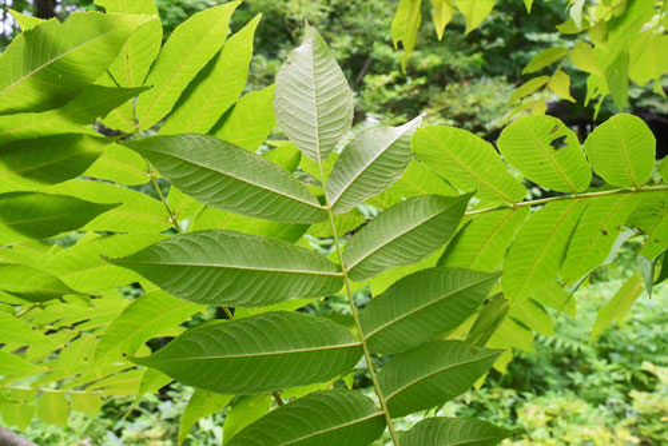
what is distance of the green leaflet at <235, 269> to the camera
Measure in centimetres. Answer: 35.1 cm.
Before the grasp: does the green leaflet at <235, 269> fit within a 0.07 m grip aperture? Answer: Yes.
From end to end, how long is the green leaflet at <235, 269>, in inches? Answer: 4.1 in.
